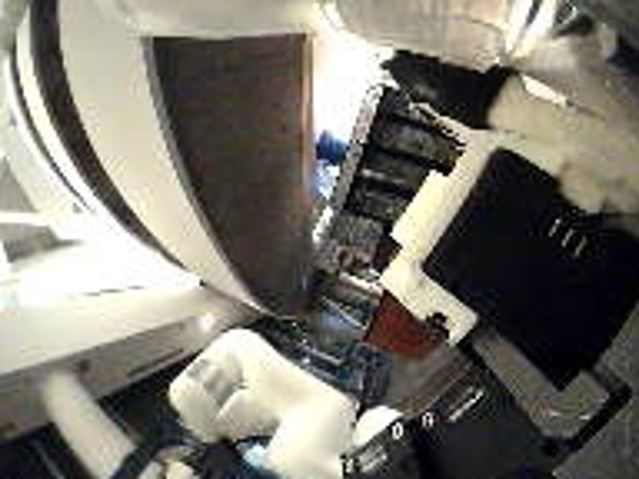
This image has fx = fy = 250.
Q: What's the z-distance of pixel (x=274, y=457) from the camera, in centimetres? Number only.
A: 25.2
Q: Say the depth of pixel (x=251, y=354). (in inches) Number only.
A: 14.5
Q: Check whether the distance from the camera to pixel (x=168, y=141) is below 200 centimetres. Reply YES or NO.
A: YES
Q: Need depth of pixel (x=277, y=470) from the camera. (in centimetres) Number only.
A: 24.2
